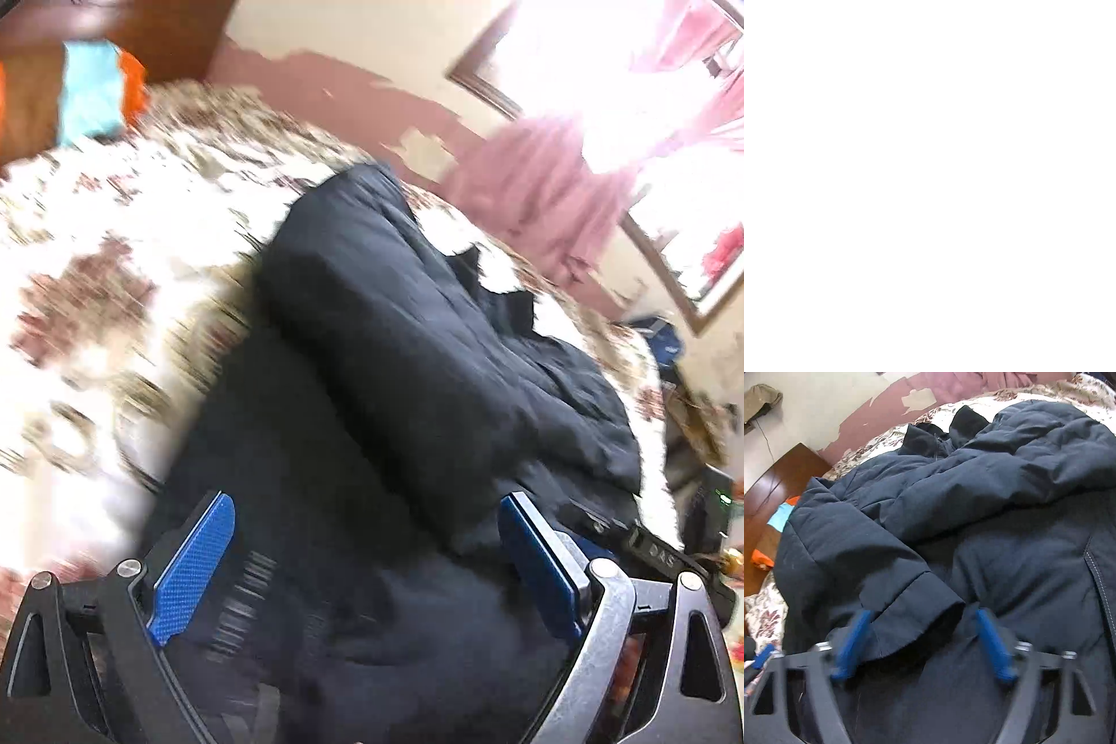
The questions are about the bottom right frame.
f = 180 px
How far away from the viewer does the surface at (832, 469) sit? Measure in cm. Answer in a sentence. Looking through the camera, the surface at (832, 469) is about 109.6 cm away.
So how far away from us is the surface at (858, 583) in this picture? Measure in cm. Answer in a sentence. From where the picture was taken, the surface at (858, 583) is about 12.6 cm away.
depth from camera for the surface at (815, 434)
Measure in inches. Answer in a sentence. The surface at (815, 434) lies at roughly 40.2 in from the camera.
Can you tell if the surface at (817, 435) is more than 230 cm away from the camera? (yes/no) no
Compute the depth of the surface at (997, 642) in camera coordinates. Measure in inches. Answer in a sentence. The camera sees the surface at (997, 642) at a depth of 2.7 in.
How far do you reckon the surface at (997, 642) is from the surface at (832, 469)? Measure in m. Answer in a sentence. A straight line from the surface at (997, 642) to the surface at (832, 469) would be 1.476 m long.
